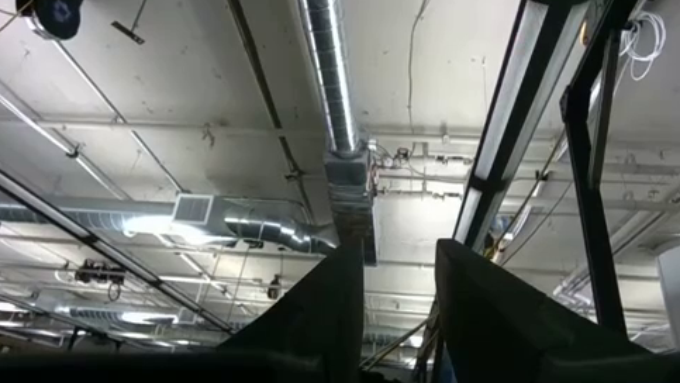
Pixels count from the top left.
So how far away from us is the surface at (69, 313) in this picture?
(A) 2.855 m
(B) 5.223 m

(B)

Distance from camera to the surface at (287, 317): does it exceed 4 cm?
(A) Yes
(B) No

(A)

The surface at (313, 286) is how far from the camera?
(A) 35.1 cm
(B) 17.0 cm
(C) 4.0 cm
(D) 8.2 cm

(D)

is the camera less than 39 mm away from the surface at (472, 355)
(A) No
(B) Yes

(A)

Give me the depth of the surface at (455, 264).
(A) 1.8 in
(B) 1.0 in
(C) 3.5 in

(C)

